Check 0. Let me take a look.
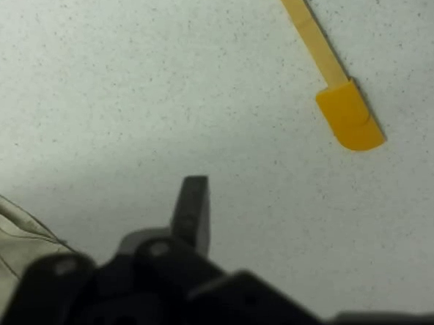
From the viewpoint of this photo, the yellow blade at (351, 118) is 0.450 m away.
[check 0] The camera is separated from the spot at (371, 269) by 0.559 m.
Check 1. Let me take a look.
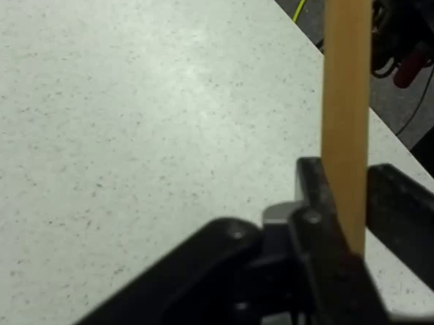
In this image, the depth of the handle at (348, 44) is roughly 0.151 m.
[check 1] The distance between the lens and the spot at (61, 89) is 0.330 m.
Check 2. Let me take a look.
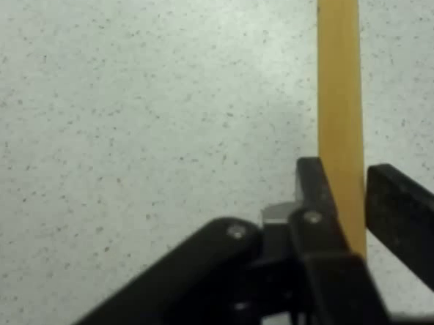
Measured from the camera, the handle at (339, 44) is 0.167 m away.
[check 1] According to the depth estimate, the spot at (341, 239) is 0.117 m from the camera.
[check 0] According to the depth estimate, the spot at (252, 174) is 0.510 m from the camera.
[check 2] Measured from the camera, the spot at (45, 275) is 0.250 m away.
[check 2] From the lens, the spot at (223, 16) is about 0.276 m away.
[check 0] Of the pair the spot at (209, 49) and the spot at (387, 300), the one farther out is the spot at (387, 300).
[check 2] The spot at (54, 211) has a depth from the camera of 0.257 m.
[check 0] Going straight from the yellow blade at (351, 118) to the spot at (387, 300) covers 0.240 m.
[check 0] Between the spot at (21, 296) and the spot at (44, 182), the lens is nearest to the spot at (21, 296).
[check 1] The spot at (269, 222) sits 0.135 m from the camera.
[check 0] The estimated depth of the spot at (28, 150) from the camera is 0.537 m.
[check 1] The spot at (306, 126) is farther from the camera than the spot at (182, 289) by 0.223 m.
